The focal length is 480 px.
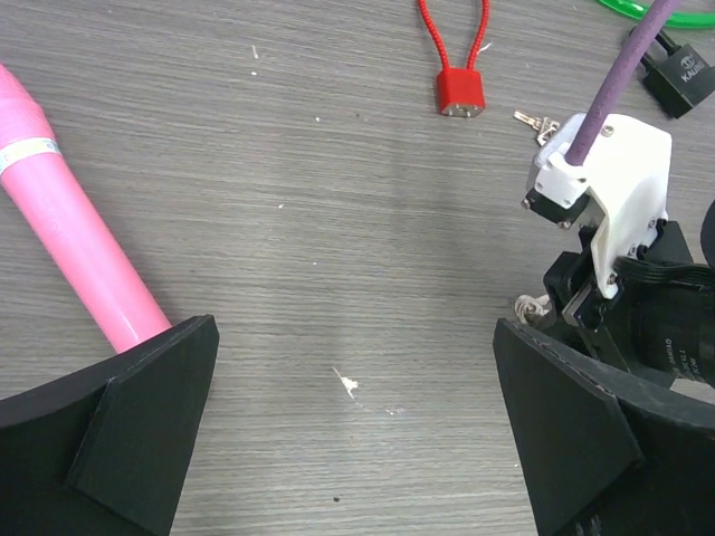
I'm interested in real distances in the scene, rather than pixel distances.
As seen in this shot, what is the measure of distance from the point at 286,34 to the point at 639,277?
29.3 centimetres

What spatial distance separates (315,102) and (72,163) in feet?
0.549

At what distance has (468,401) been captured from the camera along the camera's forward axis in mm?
331

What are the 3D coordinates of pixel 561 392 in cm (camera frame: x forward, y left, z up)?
(10.0, -4.3, -2.6)

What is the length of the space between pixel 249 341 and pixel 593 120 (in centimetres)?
22.7

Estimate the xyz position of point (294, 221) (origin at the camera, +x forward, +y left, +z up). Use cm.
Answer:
(33.1, 4.3, 3.2)

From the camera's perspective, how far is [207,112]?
0.334 m

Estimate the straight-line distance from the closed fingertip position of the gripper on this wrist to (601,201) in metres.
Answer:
0.127

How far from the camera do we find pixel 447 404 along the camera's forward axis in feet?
1.074

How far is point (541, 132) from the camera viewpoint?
39.2cm

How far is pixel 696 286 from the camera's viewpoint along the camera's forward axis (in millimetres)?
211

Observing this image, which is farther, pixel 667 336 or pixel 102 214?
pixel 102 214

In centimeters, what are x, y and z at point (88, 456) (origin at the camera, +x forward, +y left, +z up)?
(8.0, 4.5, -3.1)

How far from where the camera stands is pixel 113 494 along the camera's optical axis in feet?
0.290

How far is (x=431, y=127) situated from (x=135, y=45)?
8.62 inches

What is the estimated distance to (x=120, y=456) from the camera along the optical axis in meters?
0.091

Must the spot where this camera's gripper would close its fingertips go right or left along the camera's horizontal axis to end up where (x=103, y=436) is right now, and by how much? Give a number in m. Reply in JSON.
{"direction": "left", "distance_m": 0.043}

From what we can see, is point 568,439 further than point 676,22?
No

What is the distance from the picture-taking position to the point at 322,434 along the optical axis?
0.305m

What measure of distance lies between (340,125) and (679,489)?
1.068 ft

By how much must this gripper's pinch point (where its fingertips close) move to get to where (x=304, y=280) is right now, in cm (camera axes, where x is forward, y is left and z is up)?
(17.5, 3.4, 1.0)

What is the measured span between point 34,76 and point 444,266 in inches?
11.87

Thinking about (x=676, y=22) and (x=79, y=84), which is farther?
(x=676, y=22)

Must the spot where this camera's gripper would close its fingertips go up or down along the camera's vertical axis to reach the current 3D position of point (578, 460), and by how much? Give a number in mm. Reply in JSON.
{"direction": "down", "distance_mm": 19}

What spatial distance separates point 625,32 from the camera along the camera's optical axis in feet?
1.444

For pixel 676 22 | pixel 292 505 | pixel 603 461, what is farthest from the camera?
pixel 676 22

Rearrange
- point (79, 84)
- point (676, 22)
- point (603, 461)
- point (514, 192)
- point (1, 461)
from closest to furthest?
point (1, 461) → point (603, 461) → point (79, 84) → point (514, 192) → point (676, 22)
